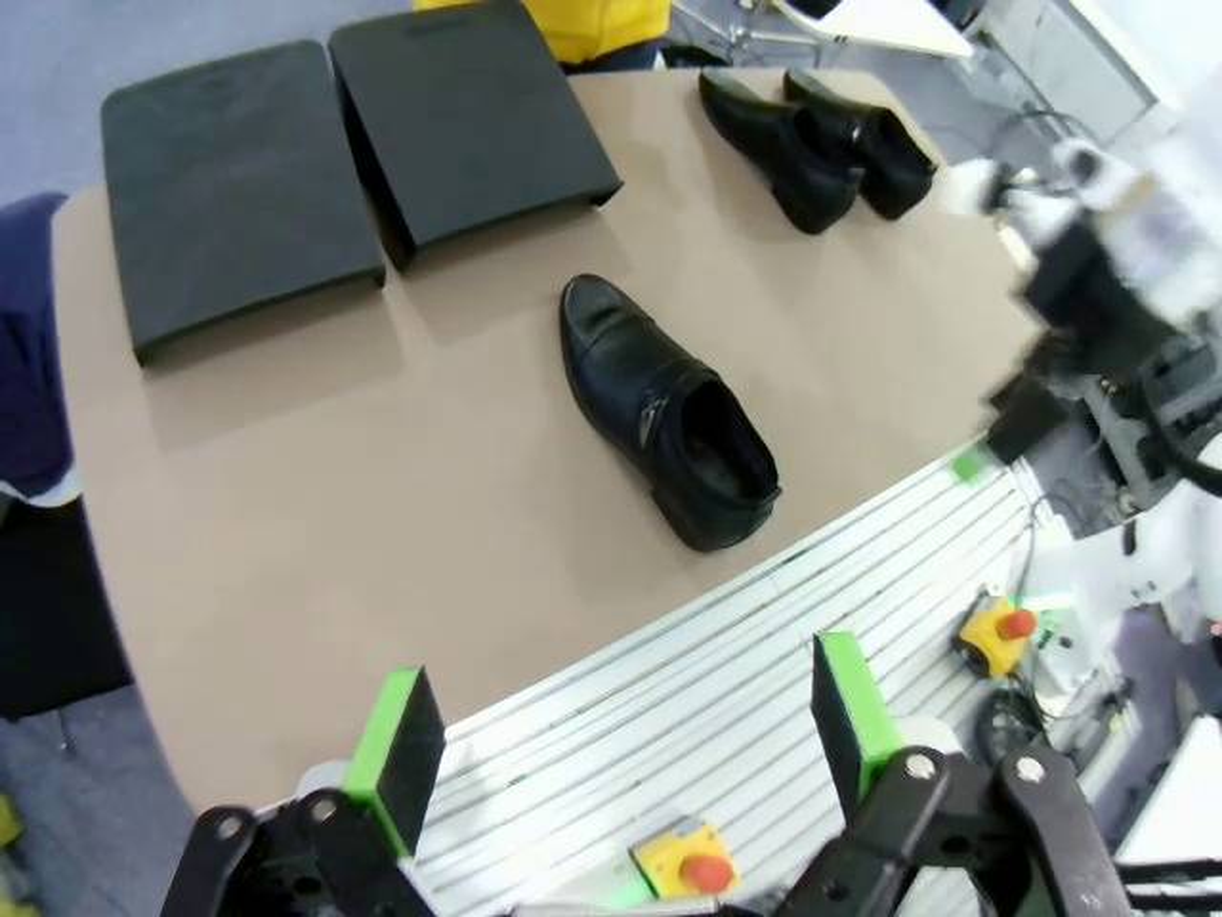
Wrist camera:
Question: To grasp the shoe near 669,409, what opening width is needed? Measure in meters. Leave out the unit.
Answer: 0.102

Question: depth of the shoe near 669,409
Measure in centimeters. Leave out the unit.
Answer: 52.4

